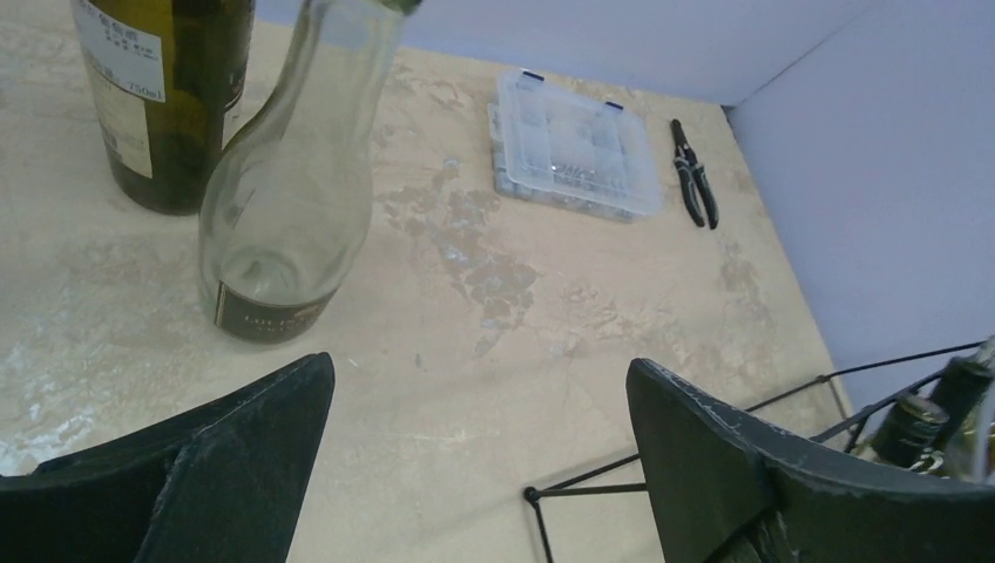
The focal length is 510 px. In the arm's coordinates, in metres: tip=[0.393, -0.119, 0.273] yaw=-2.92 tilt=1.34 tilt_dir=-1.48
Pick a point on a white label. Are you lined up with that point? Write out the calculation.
White label: pixel (122, 49)
Going straight down, the gripper lands at: (310, 464)
Error right in the image ≈ -0.139 m
Error up in the image ≈ 0.151 m
Image right, in the arm's axes = (cos(yaw), sin(yaw)) = (cos(-2.92), sin(-2.92)) = (-0.976, -0.220)
Image up, in the arm's axes = (-sin(yaw), cos(yaw)) = (0.220, -0.976)
Move = error right × image right + error up × image up = -0.139 × (-0.976, -0.220) + 0.151 × (0.220, -0.976) = (0.169, -0.117) m
New position = tip + move = (0.393, -0.119) + (0.169, -0.117) = (0.562, -0.236) m
Length of the move = √(0.169² + (-0.117)²) = 0.206 m
Lined up (within 0.02 m)? 0.206 ≥ 0.02, so no
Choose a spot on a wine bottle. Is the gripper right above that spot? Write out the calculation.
Wine bottle: pixel (288, 202)
Going straight down, the gripper lands at: (310, 464)
Error right in the image ≈ -0.058 m
Error up in the image ≈ 0.082 m
Image right, in the arm's axes = (cos(yaw), sin(yaw)) = (cos(-2.92), sin(-2.92)) = (-0.976, -0.220)
Image up, in the arm's axes = (-sin(yaw), cos(yaw)) = (0.220, -0.976)
Move = error right × image right + error up × image up = -0.058 × (-0.976, -0.220) + 0.082 × (0.220, -0.976) = (0.075, -0.067) m
New position = tip + move = (0.393, -0.119) + (0.075, -0.067) = (0.468, -0.186) m
Length of the move = √(0.075² + (-0.067)²) = 0.101 m
Lined up (within 0.02 m)? 0.101 ≥ 0.02, so no
